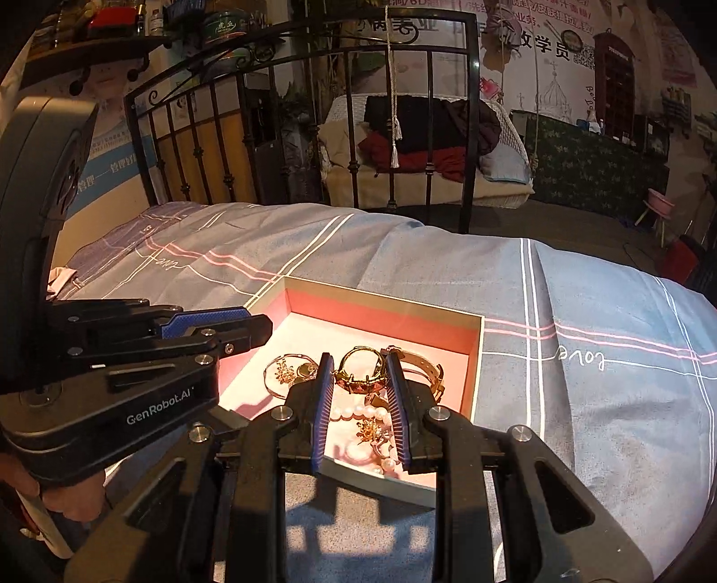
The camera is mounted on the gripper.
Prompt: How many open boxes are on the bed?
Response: There is one open box on the bed.

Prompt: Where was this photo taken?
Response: It looks like a room with a bed covered in bluish fabric.

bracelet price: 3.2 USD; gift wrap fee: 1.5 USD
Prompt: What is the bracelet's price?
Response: The bracelet's price is 3.2 USD.

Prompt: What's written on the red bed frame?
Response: The bed frame is black, not red.

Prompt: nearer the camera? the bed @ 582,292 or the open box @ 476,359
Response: The open box

